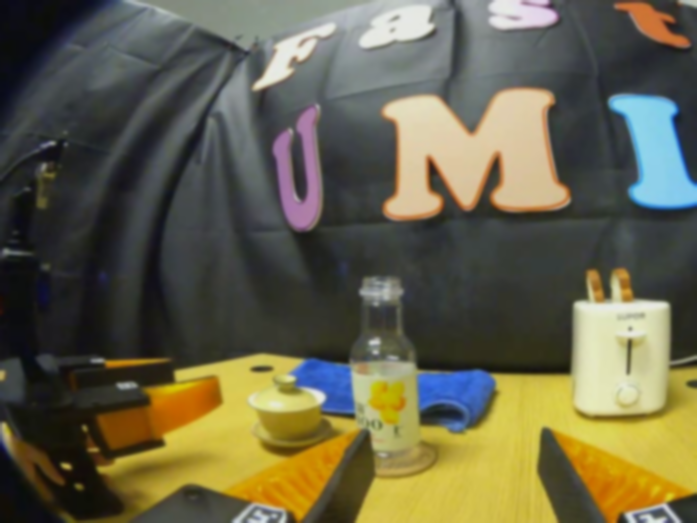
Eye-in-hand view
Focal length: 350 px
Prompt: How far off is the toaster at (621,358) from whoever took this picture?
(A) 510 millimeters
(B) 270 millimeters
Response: (B) 270 millimeters

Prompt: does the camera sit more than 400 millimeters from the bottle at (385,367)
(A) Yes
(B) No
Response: (B) No

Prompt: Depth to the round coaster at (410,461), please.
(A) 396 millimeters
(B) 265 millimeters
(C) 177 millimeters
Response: (B) 265 millimeters

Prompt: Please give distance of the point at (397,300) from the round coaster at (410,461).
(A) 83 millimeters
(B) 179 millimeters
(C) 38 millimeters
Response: (B) 179 millimeters

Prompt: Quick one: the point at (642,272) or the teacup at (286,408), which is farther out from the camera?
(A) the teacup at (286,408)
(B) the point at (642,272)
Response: (B) the point at (642,272)

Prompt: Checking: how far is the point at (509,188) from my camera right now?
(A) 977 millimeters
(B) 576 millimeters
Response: (B) 576 millimeters

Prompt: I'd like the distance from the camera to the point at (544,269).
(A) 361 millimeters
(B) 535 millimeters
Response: (B) 535 millimeters

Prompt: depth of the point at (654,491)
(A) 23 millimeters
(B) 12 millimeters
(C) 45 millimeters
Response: (C) 45 millimeters

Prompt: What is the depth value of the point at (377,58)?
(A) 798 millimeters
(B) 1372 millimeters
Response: (A) 798 millimeters

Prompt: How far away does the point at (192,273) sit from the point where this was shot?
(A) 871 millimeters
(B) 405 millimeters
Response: (A) 871 millimeters

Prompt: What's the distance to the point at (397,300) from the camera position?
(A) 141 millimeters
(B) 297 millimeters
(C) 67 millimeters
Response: (B) 297 millimeters

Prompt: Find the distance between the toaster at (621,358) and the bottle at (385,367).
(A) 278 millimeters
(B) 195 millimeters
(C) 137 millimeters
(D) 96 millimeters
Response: (A) 278 millimeters

